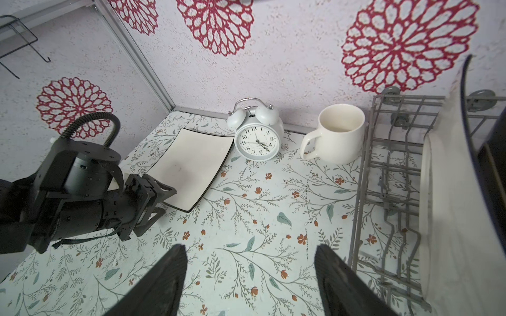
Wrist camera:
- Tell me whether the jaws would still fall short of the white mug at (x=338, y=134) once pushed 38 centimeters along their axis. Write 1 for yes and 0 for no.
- 0
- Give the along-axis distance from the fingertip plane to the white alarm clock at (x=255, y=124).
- 27.9 centimeters.
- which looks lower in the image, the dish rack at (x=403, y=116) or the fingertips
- The fingertips.
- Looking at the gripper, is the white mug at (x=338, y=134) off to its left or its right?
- Right.
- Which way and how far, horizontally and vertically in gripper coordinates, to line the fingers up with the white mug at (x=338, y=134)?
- 15.4 centimeters to the right / 2.3 centimeters down.
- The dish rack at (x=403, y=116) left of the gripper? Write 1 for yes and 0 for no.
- 0
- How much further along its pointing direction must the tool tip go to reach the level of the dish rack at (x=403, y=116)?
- 29.1 centimeters.
